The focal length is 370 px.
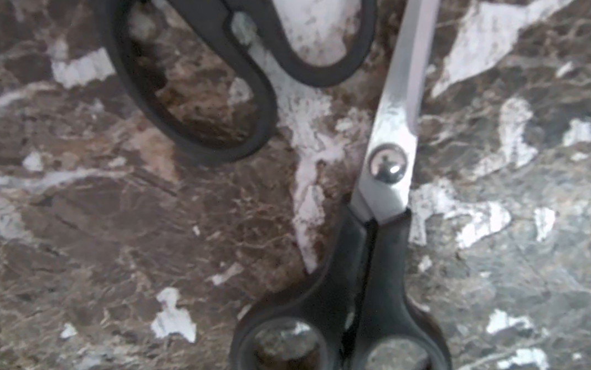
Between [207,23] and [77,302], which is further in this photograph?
[77,302]

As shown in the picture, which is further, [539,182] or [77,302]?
[77,302]

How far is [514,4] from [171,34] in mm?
76

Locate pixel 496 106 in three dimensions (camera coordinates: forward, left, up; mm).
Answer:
(83, -47, 17)

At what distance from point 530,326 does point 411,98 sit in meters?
0.073

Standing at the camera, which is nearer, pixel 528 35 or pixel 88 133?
pixel 528 35

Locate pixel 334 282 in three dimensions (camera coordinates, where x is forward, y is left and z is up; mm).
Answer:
(97, -11, -24)

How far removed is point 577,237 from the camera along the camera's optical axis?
0.293 feet

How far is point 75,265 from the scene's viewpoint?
0.116m

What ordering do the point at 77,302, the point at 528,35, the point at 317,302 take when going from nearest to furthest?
the point at 528,35, the point at 317,302, the point at 77,302

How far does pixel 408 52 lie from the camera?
0.254 ft

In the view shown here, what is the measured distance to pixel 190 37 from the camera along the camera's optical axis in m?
0.089

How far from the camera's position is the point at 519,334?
0.101m

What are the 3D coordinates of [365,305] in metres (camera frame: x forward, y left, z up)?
(0.096, -0.019, -0.030)

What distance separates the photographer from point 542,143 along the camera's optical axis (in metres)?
0.084

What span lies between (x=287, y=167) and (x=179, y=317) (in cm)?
5.7

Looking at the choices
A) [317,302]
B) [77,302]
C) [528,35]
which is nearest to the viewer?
[528,35]

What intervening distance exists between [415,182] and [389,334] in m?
0.040

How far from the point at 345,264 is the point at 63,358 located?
0.332 ft

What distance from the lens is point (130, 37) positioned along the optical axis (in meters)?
0.091

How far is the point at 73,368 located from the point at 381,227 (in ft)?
0.371

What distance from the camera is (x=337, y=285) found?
0.097 m

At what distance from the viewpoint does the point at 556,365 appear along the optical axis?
0.336 ft
